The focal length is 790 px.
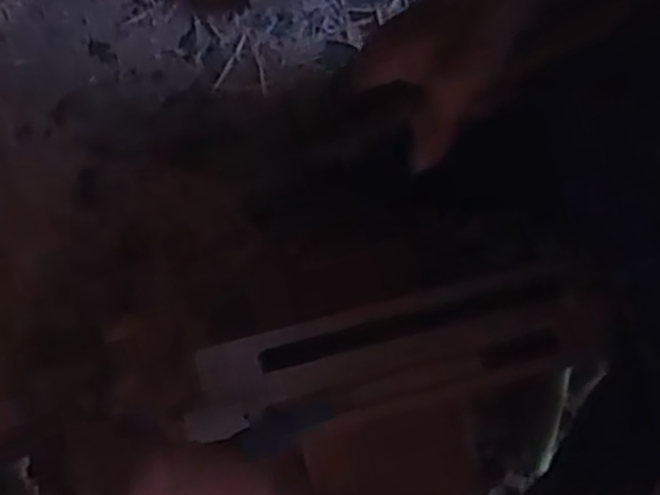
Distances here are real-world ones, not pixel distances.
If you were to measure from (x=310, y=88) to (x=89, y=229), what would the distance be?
0.25 meters

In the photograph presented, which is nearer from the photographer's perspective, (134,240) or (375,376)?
(375,376)

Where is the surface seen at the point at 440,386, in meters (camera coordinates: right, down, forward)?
(0.072, 0.090, 0.522)

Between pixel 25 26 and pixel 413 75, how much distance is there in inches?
19.58

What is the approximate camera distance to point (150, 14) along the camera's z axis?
775 millimetres

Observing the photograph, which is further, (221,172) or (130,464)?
(221,172)

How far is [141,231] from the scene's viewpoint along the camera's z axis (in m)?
0.72

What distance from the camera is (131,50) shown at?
30.31 inches

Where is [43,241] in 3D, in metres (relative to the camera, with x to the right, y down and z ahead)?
(-0.262, -0.006, 0.727)

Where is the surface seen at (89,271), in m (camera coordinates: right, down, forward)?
(-0.219, 0.021, 0.723)

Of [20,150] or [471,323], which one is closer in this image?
[471,323]

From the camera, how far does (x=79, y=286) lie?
72.2cm

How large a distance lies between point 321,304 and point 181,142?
0.20 m

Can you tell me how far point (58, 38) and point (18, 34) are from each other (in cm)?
4.2

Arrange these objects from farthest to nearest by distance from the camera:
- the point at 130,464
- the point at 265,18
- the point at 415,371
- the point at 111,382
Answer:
the point at 265,18 > the point at 111,382 > the point at 415,371 > the point at 130,464

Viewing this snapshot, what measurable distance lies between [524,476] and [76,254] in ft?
1.44

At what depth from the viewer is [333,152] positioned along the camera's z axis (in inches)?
28.50

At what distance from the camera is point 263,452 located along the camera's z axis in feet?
1.68

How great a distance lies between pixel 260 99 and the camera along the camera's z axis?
75.5cm

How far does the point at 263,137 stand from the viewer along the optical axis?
740mm

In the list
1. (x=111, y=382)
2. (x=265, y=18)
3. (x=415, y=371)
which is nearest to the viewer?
(x=415, y=371)

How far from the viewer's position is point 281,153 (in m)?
0.73

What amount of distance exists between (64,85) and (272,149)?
219 mm
